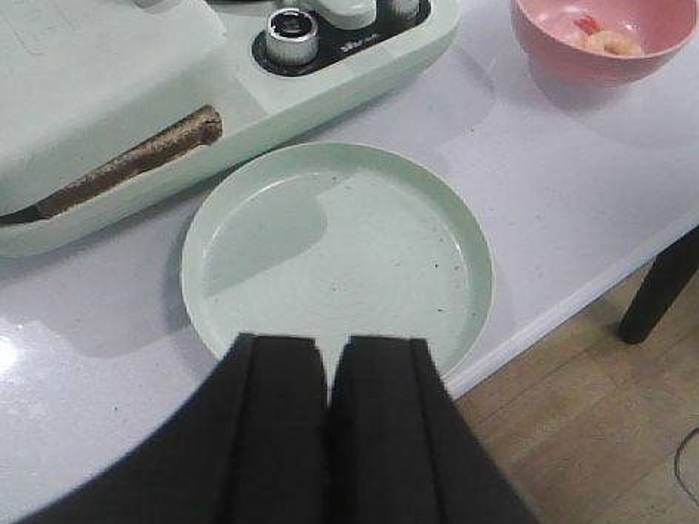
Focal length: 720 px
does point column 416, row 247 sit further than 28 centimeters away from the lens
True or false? true
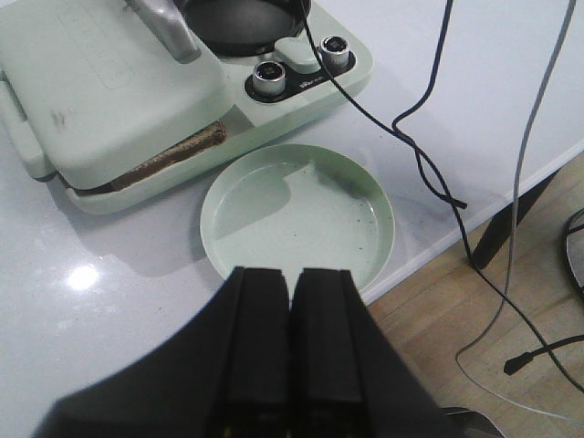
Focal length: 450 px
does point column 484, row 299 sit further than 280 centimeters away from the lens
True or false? false
